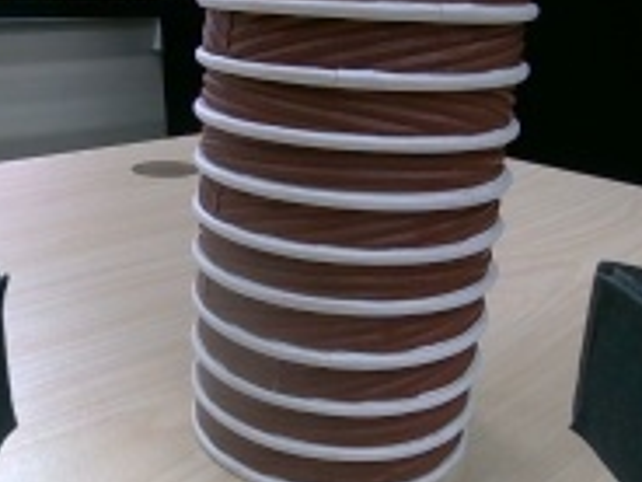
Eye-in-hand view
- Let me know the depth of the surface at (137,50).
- Around 178.4 centimetres
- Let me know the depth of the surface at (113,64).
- Around 174.8 centimetres
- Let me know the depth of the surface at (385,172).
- Around 18.1 centimetres
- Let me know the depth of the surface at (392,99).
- Around 17.6 centimetres
